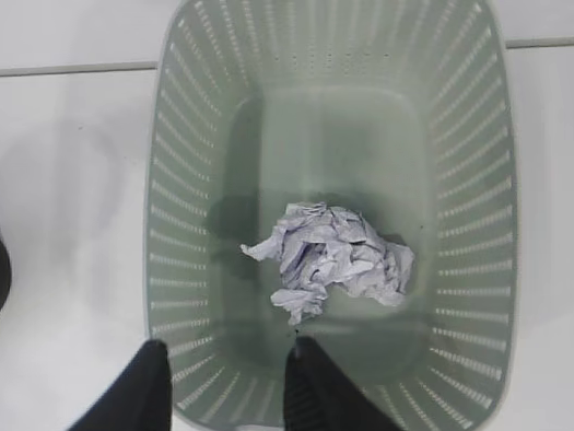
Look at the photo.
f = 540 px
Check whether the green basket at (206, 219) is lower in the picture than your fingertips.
No.

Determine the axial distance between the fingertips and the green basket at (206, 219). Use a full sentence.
The axial distance from the jaws to the green basket is 19.7 centimeters.

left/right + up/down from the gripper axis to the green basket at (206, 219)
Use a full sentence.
In the end effector's frame, pointing the fingers straight at the green basket at (206, 219) calls for a shift of 0.7 centimeters to the left and 4.6 centimeters down.

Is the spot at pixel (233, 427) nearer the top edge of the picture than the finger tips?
No.

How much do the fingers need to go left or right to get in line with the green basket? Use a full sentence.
The left-right offset of the green basket with respect to the end effector is 0.7 centimeters to the left.

